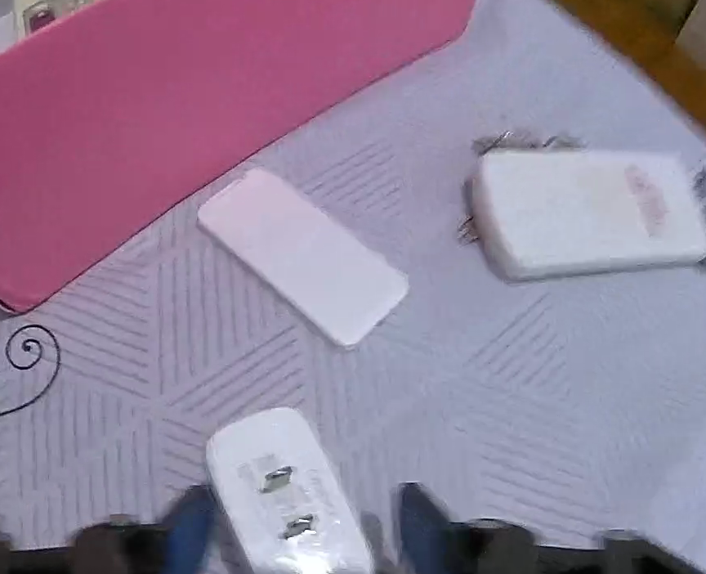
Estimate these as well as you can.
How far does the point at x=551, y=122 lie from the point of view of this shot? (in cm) 30.8 cm
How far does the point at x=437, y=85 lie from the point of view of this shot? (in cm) 30.8 cm
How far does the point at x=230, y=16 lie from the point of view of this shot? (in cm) 19.2 cm
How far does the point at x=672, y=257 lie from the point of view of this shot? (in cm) 26.1 cm
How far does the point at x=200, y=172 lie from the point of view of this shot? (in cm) 24.7 cm
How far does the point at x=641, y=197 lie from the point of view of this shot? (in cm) 26.9 cm
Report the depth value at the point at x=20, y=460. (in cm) 18.9 cm
